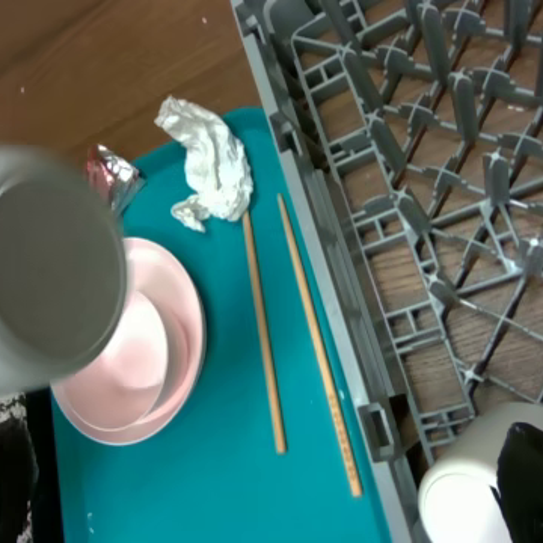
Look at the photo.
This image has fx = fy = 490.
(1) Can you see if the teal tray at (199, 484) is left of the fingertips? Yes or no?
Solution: Yes.
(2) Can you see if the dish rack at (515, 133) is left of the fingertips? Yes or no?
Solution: No.
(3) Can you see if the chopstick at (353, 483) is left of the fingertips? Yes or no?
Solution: No.
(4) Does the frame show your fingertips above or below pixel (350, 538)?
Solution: Above.
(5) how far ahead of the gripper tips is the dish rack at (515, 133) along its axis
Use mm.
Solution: Approx. 277 millimetres.
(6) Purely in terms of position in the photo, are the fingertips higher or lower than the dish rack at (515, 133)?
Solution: Lower.
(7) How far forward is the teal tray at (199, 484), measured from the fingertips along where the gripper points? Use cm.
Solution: Approx. 22.4 centimetres.
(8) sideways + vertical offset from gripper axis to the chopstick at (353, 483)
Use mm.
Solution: 63 millimetres right, 212 millimetres down.
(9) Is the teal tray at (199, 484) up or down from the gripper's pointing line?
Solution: Down.
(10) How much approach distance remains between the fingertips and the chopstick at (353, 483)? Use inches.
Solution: Approx. 7.2 inches.
